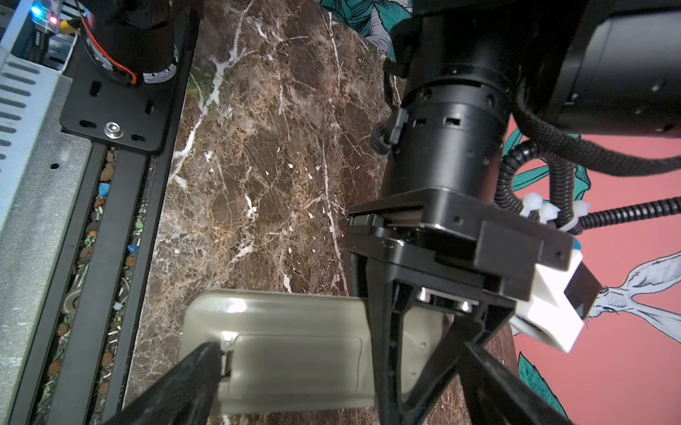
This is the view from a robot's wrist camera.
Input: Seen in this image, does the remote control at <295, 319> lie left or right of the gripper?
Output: left
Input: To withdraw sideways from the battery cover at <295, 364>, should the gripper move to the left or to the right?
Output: right
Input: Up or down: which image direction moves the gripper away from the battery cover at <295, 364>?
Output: up
